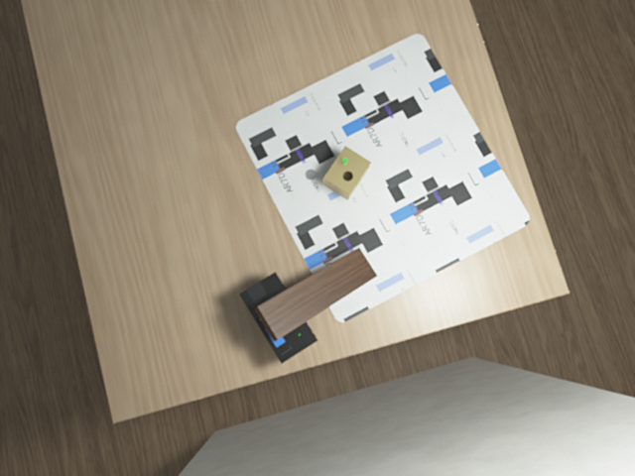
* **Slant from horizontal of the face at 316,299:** 26°
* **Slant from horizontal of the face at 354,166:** 1°
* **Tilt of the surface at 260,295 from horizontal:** 0°
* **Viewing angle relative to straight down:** 8°
